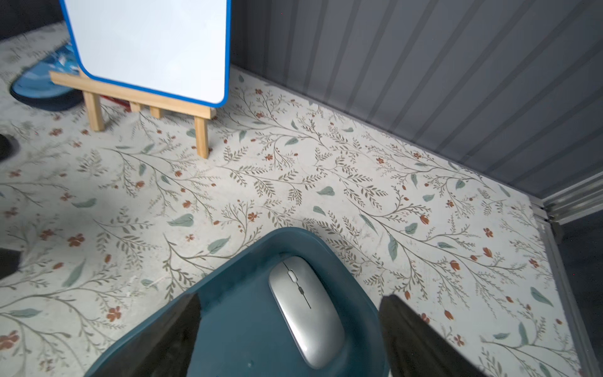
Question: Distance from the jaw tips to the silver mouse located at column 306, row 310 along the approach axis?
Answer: Approx. 3.6 inches.

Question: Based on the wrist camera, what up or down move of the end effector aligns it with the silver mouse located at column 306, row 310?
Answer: 5.3 inches down.

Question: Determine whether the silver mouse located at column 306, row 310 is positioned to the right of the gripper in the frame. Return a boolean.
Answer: True

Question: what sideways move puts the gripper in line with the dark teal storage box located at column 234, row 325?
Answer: 2.6 inches left.

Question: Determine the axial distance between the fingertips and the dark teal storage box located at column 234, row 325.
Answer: Approx. 3.3 inches.

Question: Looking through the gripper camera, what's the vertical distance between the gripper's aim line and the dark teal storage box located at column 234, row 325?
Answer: 5.9 inches down.

